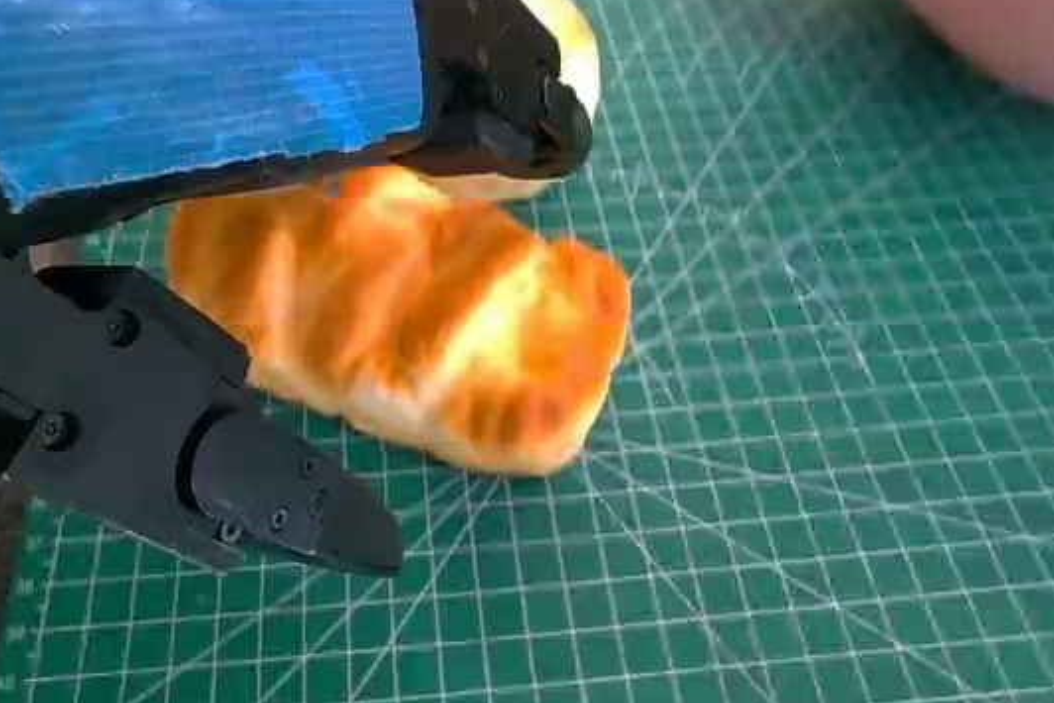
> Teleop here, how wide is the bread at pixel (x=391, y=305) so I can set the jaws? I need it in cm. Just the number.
5.6
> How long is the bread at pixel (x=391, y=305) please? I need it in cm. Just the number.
10.3
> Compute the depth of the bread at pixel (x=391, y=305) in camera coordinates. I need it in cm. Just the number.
16.5
